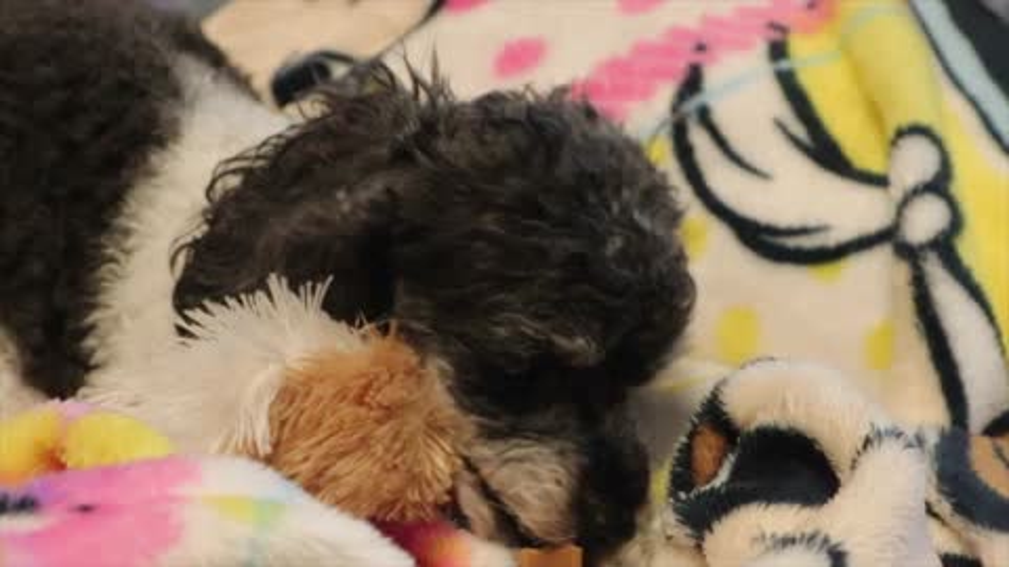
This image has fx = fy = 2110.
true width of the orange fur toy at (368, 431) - 5.0 cm
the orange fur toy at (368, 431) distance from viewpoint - 53.9 cm
